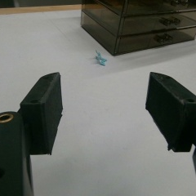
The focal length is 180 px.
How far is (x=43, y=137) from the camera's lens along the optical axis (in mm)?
81

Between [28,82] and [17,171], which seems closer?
[17,171]

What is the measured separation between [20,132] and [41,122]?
1.4cm

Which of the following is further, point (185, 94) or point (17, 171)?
point (185, 94)

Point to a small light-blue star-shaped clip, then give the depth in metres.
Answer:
(99, 60), 0.334 metres

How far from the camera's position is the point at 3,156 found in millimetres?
55

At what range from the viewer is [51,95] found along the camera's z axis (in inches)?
3.50

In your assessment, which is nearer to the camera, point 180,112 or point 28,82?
point 180,112

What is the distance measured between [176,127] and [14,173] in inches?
2.84

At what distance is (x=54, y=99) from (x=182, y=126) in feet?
0.213

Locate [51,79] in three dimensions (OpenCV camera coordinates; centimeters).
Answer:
(-2.6, -1.0, 9.8)

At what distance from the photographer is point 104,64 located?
12.77 inches

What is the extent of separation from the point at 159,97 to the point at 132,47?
11.44 inches

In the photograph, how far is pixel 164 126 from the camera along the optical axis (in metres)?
0.097

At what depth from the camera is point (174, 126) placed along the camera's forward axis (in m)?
0.088

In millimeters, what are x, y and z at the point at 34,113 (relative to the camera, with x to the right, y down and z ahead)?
(-28, 7, 77)

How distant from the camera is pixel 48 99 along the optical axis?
83mm

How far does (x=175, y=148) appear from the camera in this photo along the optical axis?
3.51 inches
